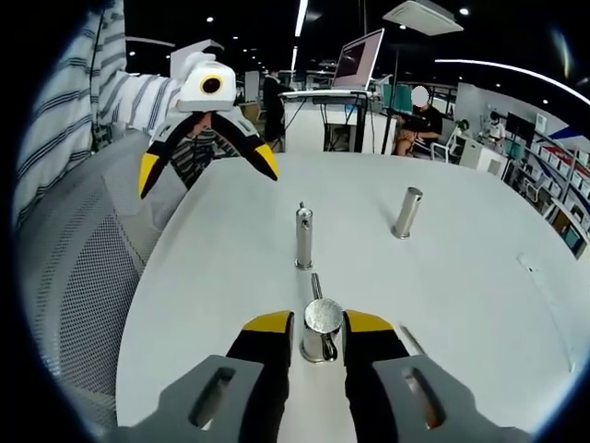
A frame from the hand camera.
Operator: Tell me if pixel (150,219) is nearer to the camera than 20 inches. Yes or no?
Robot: yes
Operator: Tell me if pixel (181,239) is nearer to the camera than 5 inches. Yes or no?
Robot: no
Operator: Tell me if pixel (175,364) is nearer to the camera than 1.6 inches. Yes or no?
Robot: no
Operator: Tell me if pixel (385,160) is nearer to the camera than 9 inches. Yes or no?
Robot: no
